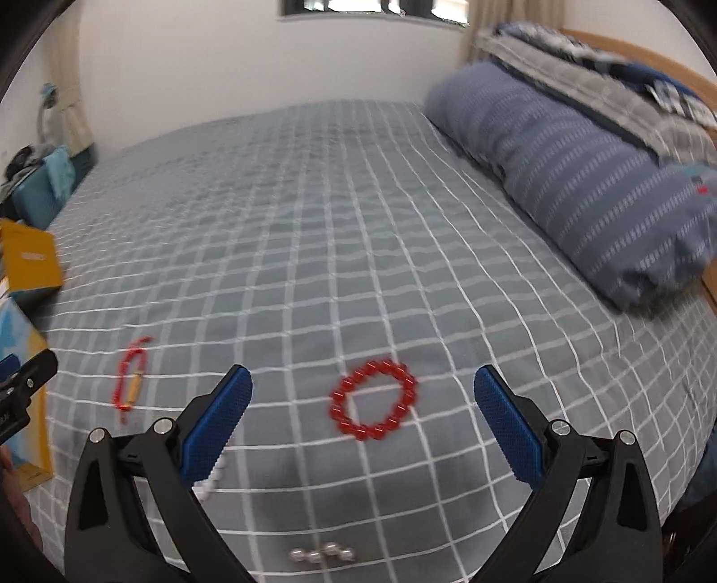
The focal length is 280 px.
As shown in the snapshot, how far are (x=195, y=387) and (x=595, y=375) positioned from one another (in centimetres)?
41.1

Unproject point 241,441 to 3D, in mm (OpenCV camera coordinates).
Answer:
(-102, 122, 186)

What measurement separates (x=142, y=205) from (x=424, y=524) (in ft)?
2.591

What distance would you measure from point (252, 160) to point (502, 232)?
0.606m

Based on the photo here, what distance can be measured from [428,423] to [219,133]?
39.66 inches

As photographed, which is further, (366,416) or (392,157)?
(392,157)

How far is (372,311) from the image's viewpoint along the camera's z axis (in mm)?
285

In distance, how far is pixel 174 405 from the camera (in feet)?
0.641

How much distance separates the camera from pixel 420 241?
0.377 m

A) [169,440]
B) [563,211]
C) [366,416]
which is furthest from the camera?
[563,211]

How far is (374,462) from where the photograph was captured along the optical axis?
0.602 feet

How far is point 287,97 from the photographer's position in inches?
31.99

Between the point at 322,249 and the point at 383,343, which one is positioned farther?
the point at 322,249

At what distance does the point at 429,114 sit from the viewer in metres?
0.749

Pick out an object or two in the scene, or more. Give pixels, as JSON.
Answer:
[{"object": "red bead bracelet", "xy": [374, 400]}]

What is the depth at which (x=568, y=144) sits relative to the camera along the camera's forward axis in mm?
293

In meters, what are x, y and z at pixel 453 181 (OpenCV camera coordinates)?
(0.188, -0.237, 0.538)

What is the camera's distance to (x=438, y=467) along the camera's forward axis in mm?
179
